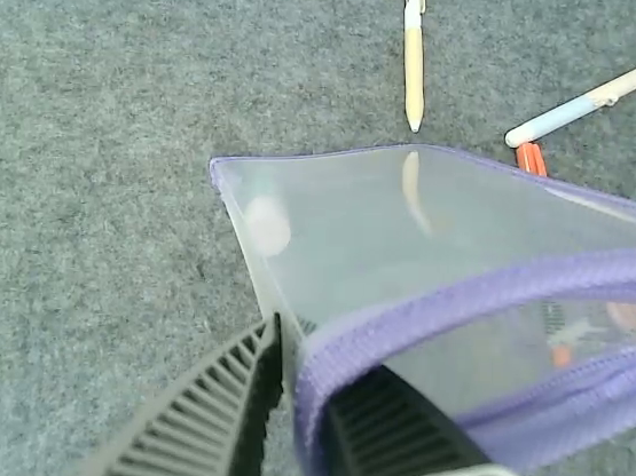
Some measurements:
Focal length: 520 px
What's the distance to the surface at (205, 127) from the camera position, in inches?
around 11.8 in

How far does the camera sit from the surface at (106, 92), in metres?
around 0.297 m

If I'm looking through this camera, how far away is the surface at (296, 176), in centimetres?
around 26.1 cm

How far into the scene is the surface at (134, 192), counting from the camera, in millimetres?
around 284 mm

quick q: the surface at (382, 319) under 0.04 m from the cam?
nope

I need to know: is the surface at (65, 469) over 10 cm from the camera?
yep

